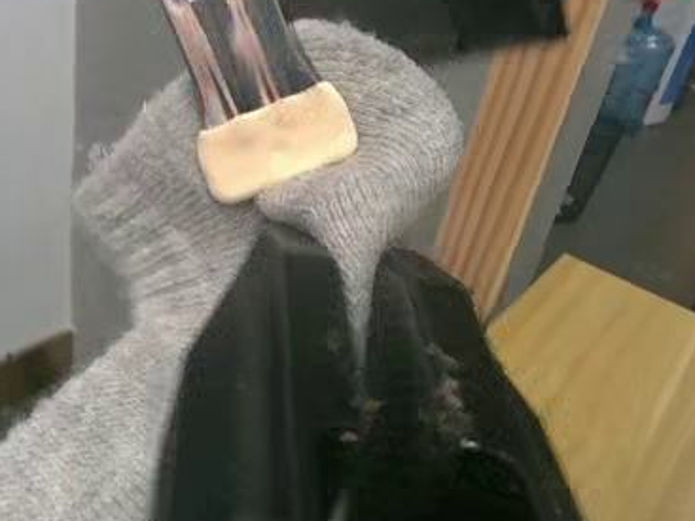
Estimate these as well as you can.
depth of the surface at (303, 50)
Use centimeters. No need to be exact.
Its depth is about 11 cm.
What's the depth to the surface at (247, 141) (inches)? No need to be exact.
The camera is 4 in from the surface at (247, 141).
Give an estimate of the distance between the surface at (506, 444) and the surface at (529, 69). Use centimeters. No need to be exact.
The distance is about 36 cm.
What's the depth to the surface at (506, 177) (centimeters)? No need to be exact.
Its depth is about 44 cm.
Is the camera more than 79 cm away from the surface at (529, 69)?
Nope
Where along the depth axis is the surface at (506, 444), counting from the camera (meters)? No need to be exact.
0.07 m from the camera.
